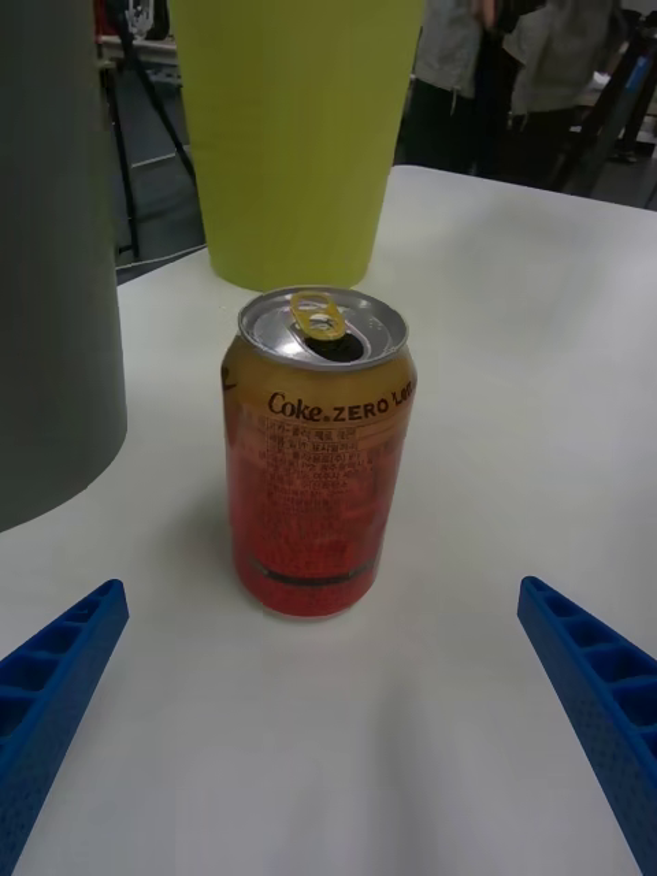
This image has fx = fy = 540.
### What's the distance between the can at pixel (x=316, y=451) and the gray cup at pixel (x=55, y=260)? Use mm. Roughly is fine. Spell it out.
One hundred thirty-six millimetres.

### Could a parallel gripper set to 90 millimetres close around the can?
Yes.

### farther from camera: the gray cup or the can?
The gray cup.

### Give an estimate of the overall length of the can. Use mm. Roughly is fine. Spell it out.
One hundred thirty-two millimetres.

